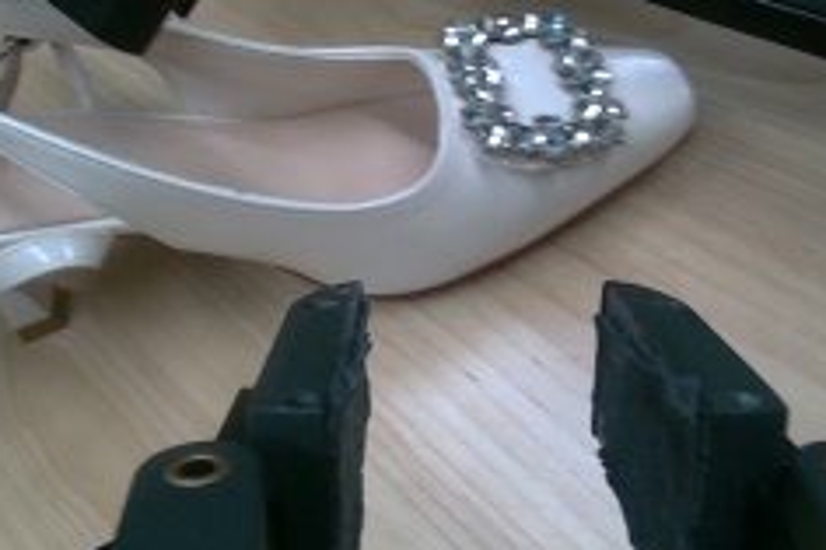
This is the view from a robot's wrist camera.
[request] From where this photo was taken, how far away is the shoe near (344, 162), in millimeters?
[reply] Depth: 230 millimeters.
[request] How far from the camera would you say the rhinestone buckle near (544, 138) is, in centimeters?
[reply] 18.9 centimeters.
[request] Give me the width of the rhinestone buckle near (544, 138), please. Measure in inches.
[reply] Around 1.5 inches, I'd say.
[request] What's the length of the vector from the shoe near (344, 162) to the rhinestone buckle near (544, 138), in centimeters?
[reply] Somewhere around 6.7 centimeters.
